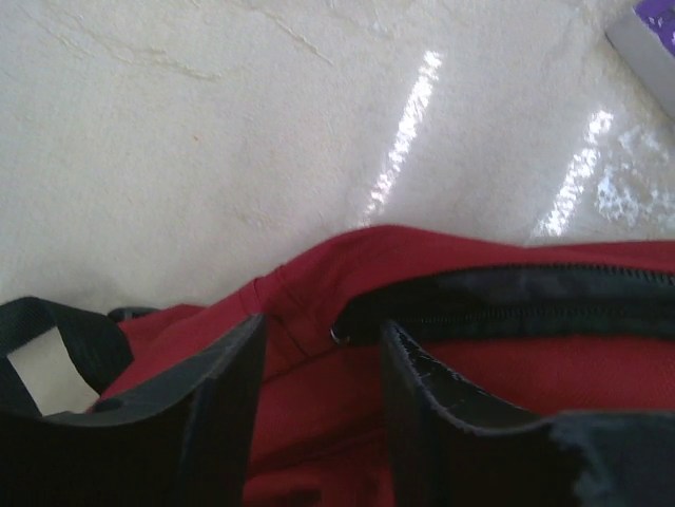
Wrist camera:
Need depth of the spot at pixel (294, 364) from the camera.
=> Its depth is about 0.162 m.
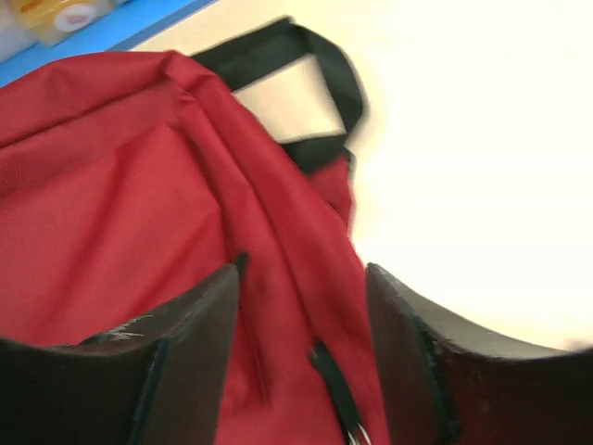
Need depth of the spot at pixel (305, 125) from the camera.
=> Its depth is about 0.285 m.
